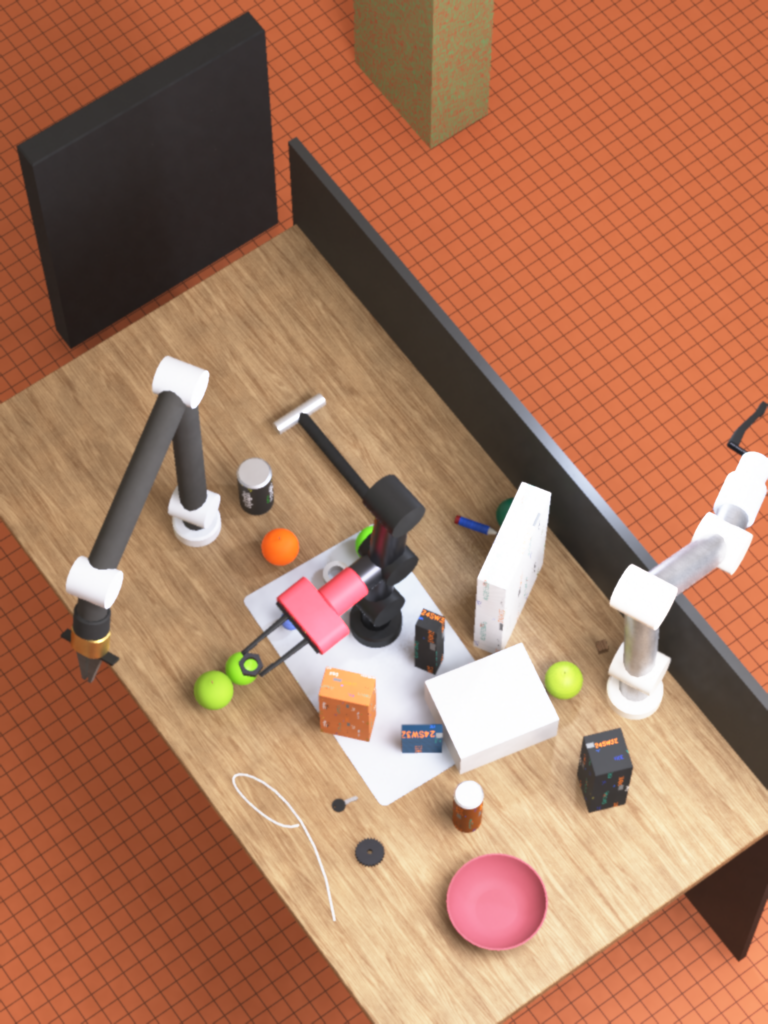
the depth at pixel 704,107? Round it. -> The distance between the lens and pixel 704,107 is 6.8 metres.
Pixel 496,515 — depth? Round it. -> The depth of pixel 496,515 is 5.3 metres.
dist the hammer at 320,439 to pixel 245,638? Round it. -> Pixel 245,638 lies at a distance from the hammer at 320,439 of about 0.4 metres.
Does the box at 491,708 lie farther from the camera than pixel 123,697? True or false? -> False.
